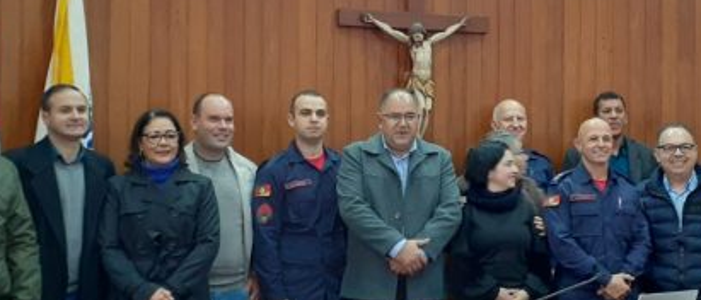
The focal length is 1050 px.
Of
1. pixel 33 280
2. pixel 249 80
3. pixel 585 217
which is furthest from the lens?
pixel 249 80

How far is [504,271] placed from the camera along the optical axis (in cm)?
384

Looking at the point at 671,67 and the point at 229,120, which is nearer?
the point at 229,120

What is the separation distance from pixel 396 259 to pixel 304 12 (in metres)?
1.71

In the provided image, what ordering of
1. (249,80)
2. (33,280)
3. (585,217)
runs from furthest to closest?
(249,80)
(585,217)
(33,280)

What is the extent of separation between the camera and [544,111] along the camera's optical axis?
5461 mm

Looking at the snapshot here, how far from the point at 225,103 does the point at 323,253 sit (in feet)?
2.25

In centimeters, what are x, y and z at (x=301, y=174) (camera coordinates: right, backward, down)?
(-19, -406, 10)

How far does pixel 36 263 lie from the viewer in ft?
11.2

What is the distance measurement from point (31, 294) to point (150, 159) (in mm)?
610

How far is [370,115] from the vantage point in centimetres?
521

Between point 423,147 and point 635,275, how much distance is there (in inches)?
37.5

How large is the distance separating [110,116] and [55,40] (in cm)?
43

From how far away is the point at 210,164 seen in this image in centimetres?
410

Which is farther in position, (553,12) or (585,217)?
(553,12)

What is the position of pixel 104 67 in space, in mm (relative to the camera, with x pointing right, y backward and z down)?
(-1081, -4669, -365)

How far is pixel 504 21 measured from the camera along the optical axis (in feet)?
17.9

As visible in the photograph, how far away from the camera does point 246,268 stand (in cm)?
405

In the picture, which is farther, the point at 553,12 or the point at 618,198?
the point at 553,12

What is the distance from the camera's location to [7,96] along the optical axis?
14.7ft

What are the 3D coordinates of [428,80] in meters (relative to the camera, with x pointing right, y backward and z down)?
(0.39, -5.12, -0.34)

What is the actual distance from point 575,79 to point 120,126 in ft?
7.83

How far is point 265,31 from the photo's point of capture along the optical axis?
499cm
